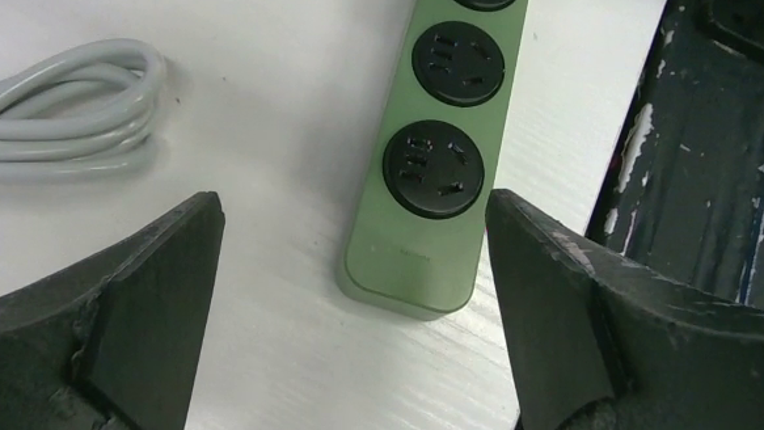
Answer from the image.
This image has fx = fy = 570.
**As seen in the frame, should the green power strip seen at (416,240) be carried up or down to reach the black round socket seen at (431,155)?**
up

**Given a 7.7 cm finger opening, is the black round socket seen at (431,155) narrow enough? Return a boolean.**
true

